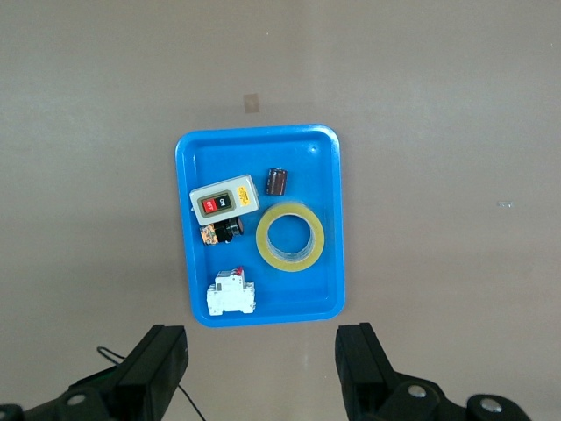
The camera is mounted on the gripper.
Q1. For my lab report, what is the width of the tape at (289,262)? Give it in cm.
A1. 10.9

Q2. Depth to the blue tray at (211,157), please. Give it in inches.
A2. 22.5

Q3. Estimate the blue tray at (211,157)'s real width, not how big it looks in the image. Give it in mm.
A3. 263

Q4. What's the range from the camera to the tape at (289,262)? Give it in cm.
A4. 55.6

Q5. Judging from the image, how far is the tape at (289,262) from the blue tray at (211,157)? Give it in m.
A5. 0.219

